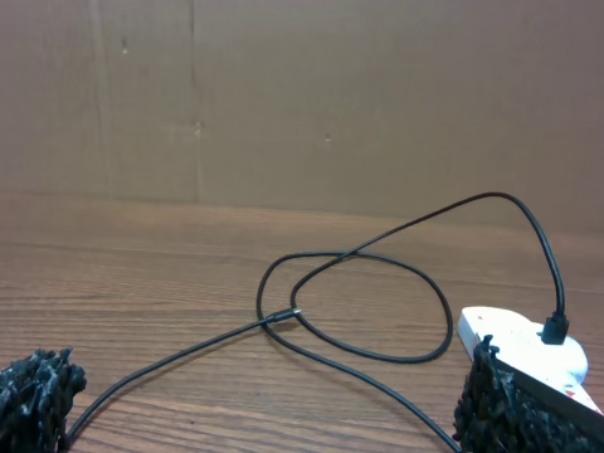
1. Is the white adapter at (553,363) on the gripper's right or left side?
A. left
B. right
B
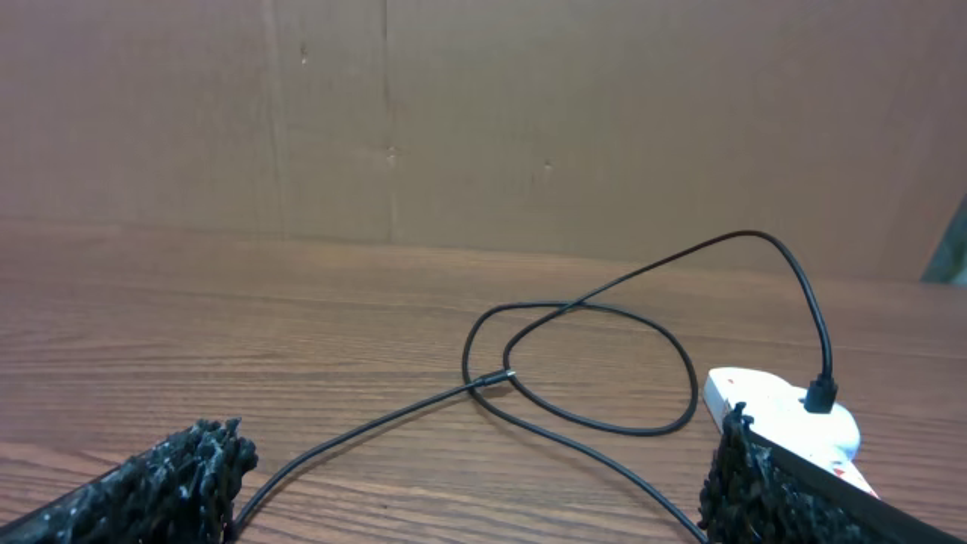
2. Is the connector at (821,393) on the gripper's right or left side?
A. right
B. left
A
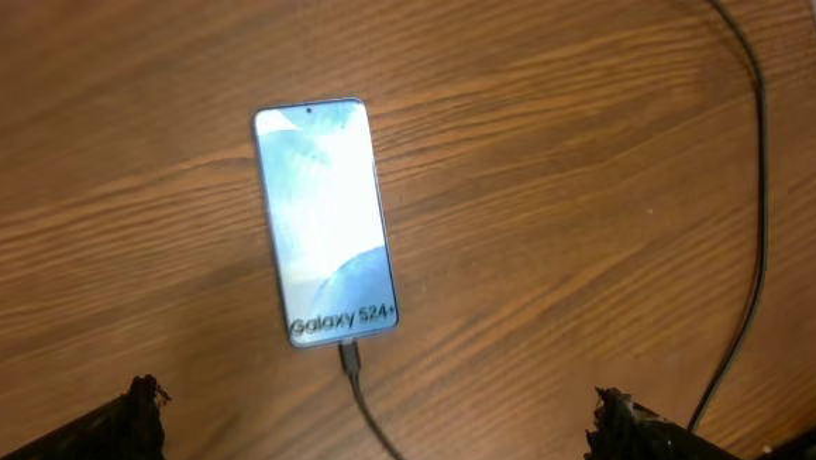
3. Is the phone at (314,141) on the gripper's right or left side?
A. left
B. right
A
